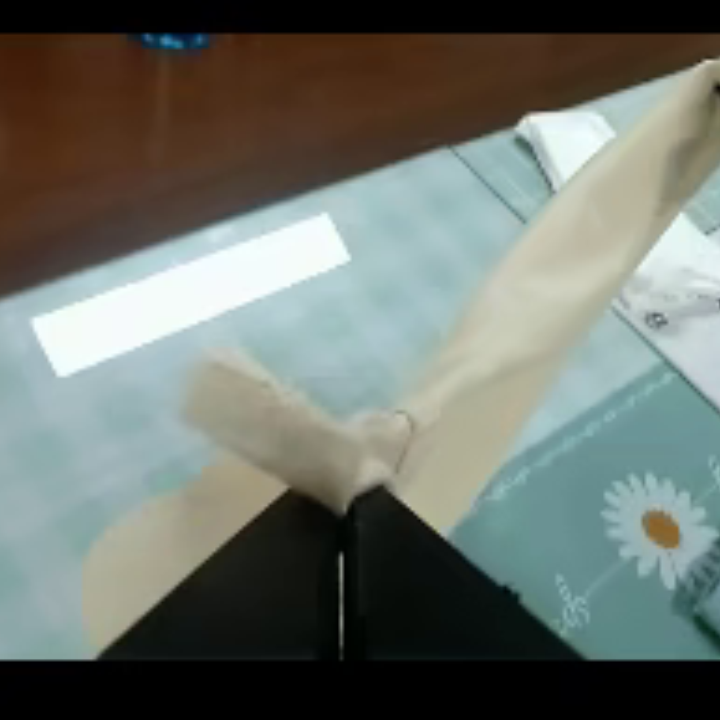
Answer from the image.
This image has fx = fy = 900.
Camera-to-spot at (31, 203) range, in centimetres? about 87.1 centimetres
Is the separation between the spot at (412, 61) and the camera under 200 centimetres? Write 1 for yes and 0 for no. 1
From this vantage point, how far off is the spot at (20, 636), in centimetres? about 63.0 centimetres
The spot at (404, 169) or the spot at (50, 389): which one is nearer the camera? the spot at (50, 389)
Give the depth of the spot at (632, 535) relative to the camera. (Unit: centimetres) about 83.5 centimetres
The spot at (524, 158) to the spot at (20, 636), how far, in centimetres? about 82.1 centimetres
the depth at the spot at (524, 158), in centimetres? about 114.7 centimetres
